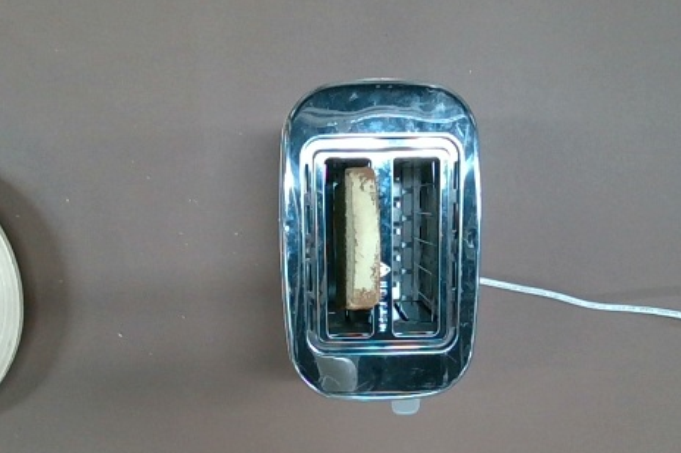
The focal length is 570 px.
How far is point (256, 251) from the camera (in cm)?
61.6
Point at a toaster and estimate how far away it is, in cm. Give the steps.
Pixel: (380, 189)
Edge pixels: (380, 79), (380, 399)
Apparent span = 399 − 79 = 320 px
Physical span ≈ 24.7 cm
Distance from the camera = focal length × physical span ÷ apparent span = 570 × 24.7 ÷ 320 = 44.0 cm
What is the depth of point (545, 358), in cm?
64.5
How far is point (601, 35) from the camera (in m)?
0.585
